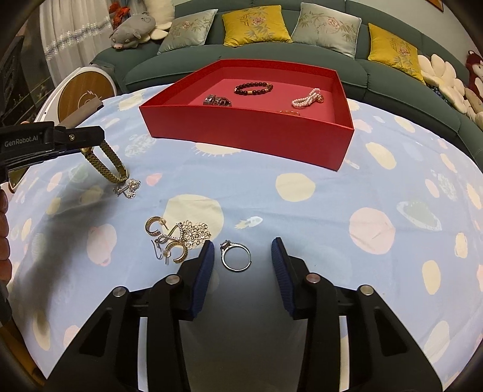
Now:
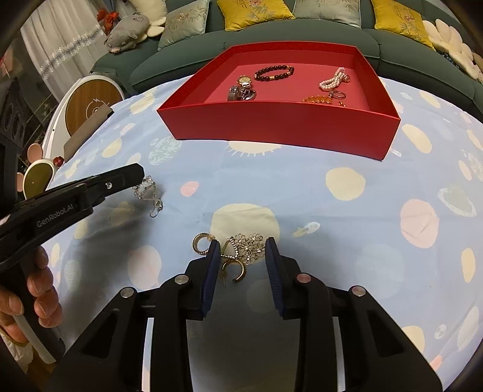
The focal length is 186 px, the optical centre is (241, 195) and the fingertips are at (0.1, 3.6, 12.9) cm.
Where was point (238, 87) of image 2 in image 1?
[214, 97]
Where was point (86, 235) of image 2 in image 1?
[57, 211]
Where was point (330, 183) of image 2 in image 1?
[279, 185]
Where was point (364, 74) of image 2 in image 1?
[337, 96]
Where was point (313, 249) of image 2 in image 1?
[252, 241]
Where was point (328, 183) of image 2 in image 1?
[278, 185]
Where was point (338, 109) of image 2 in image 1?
[298, 119]
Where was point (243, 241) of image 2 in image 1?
[189, 227]
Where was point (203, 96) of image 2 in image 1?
[183, 101]
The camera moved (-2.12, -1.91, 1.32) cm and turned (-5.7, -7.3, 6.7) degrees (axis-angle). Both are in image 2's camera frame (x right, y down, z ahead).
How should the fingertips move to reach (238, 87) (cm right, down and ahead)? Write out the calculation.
Match in image 1: (214, 97)
Lens distortion: too large to triangulate
Depth ≈ 20.9 cm
Right of the camera ≈ -0.5 cm
Down from the camera ≈ -13.8 cm
Offset = (right, down, depth) - fingertips = (-0.5, -13.8, 20.9) - (0.1, 3.6, 12.9) = (-0.6, -17.4, 8.0) cm
Between the fingers? no
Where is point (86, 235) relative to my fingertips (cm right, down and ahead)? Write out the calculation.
Match in image 1: (57, 211)
Lens distortion: too large to triangulate
Depth ≈ 17.9 cm
Right of the camera ≈ -20.7 cm
Down from the camera ≈ 5.2 cm
Offset = (right, down, depth) - fingertips = (-20.7, 5.2, 17.9) - (0.1, 3.6, 12.9) = (-20.8, 1.6, 5.0) cm
Between the fingers? no
